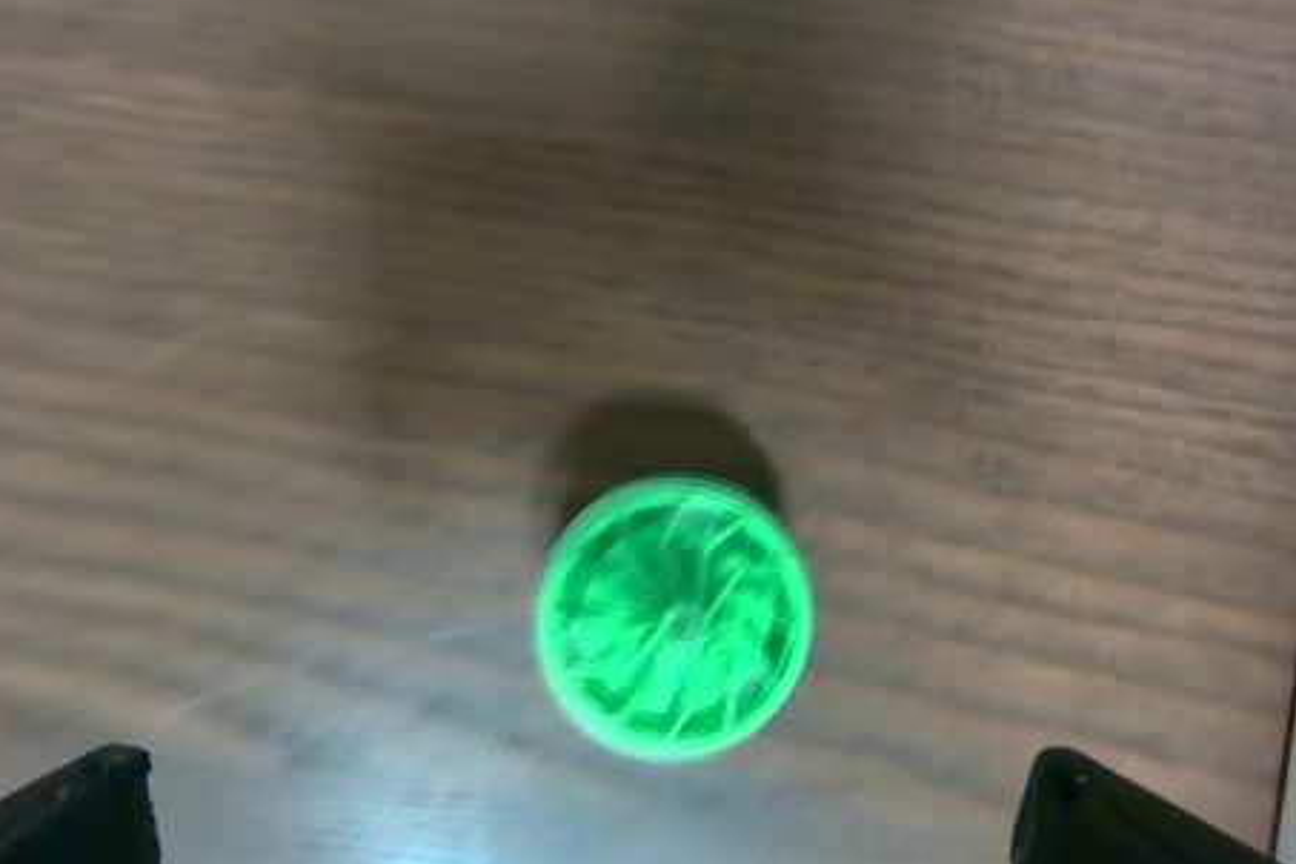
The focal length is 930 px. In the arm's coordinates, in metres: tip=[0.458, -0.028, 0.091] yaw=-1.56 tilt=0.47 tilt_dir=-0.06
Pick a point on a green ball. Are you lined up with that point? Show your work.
Green ball: pixel (676, 599)
Spot straight below the gripper: (555, 660)
Error right in the image ≈ 0.022 m
Error up in the image ≈ 0.011 m
Image right, in the arm's axes = (cos(yaw), sin(yaw)) = (cos(-1.56), sin(-1.56)) = (0.011, -1.000)
Image up, in the arm's axes = (-sin(yaw), cos(yaw)) = (1.000, 0.011)
Move = error right × image right + error up × image up = 0.022 × (0.011, -1.000) + 0.011 × (1.000, 0.011) = (0.011, -0.022) m
Target = tip + move = (0.458, -0.028) + (0.011, -0.022) = (0.469, -0.050) m
Length of the move = √(0.011² + (-0.022)²) = 0.025 m
Lined up (within 0.02 m)? 0.025 ≥ 0.02, so no
